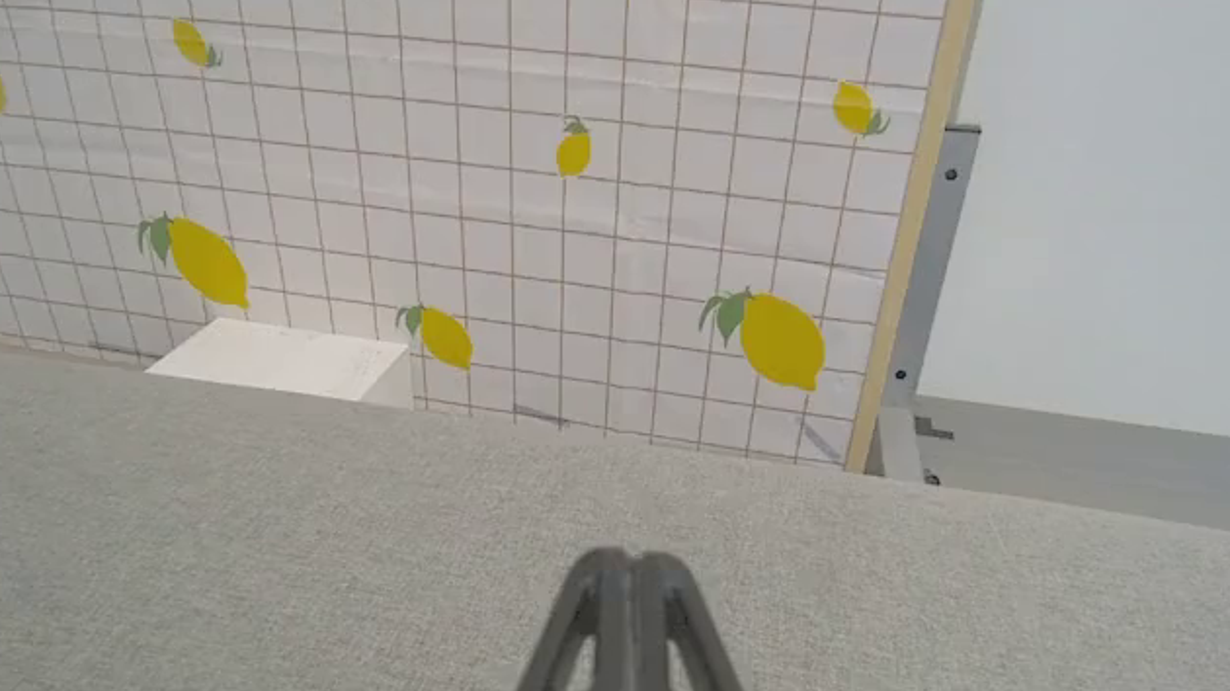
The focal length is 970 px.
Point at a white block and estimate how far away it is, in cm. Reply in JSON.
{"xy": [270, 358], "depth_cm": 98.1}
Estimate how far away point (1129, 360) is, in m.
1.02
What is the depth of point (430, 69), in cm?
84.9
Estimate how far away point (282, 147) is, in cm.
92.1
